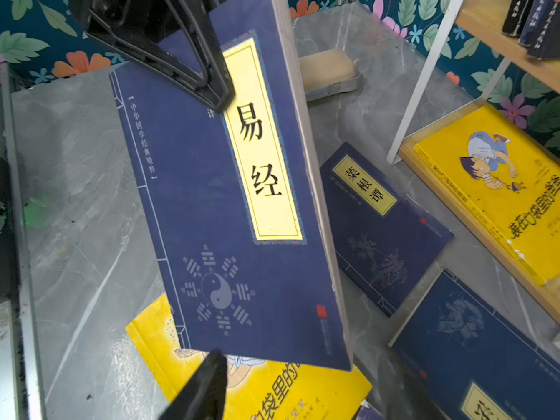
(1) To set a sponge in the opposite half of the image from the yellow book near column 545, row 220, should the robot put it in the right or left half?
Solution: left
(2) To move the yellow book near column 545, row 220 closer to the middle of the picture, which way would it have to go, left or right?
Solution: left
